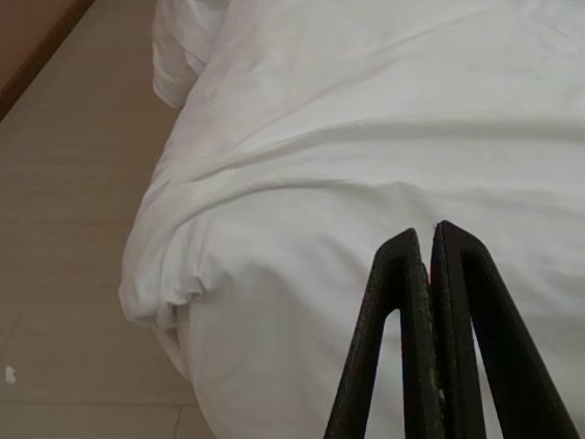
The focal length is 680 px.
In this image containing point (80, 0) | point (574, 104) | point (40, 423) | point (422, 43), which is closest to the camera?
point (574, 104)

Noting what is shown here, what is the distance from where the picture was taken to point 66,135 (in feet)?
4.890

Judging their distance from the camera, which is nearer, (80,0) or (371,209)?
(371,209)

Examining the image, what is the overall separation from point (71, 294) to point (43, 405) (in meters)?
0.217

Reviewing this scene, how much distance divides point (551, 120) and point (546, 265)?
3.36 inches

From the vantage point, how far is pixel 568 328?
0.356m

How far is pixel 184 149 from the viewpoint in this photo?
43.7 cm

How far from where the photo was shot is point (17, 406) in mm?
963

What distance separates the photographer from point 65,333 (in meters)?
1.059

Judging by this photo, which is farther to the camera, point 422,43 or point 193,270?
point 422,43

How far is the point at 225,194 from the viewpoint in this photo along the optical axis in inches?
15.27

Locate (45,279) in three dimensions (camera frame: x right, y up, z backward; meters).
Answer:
(-0.404, -0.101, -1.157)

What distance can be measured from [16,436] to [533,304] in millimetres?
795

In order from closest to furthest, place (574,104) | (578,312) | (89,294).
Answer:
1. (578,312)
2. (574,104)
3. (89,294)

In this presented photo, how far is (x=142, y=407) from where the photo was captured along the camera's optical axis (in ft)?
3.095

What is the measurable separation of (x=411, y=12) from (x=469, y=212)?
0.221 m

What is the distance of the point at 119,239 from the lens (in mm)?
1229

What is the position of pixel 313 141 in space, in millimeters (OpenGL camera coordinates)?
(13, 45, -397)

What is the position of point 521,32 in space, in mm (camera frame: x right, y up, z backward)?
(168, 137, -492)

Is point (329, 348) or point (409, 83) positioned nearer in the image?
point (329, 348)

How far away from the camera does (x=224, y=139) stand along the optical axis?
0.421 meters

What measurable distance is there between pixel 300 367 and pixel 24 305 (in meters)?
0.835

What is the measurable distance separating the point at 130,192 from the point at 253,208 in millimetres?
990
